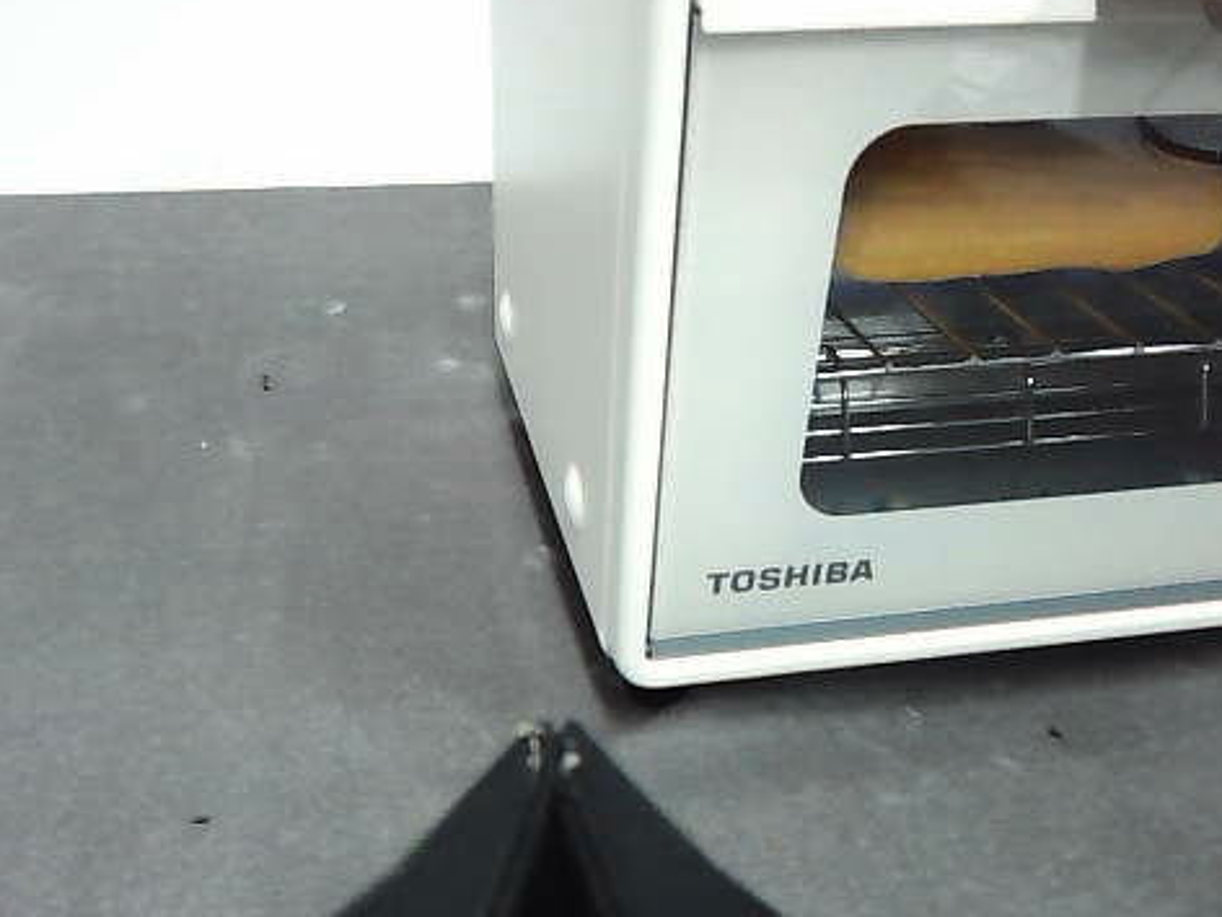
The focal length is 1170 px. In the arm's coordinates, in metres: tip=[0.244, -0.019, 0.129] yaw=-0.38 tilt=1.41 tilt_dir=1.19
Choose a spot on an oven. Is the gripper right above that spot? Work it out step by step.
Oven: pixel (599, 213)
Spot straight below the gripper: below the image
Error right in the image ≈ 0.009 m
Error up in the image ≈ 0.162 m
Image right, in the arm's axes = (cos(yaw), sin(yaw)) = (cos(-0.38), sin(-0.38)) = (0.929, -0.371)
Image up, in the arm's axes = (-sin(yaw), cos(yaw)) = (0.371, 0.929)
Move = error right × image right + error up × image up = 0.009 × (0.929, -0.371) + 0.162 × (0.371, 0.929) = (0.068, 0.147) m
Goal = tip + move = (0.244, -0.019) + (0.068, 0.147) = (0.312, 0.128) m
Length of the move = √(0.068² + 0.147²) = 0.162 m
Lined up (within 0.02 m)? 0.162 ≥ 0.02, so no
